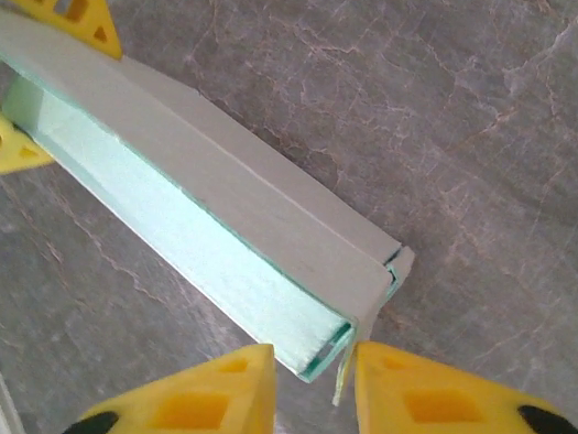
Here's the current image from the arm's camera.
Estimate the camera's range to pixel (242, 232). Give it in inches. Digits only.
4
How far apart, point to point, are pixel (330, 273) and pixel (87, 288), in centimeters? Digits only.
21
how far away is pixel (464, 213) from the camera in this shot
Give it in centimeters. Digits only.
21
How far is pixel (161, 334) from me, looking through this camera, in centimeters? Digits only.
25
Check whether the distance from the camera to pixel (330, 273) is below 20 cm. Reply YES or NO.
YES.
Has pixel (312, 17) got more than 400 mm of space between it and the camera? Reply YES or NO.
NO.
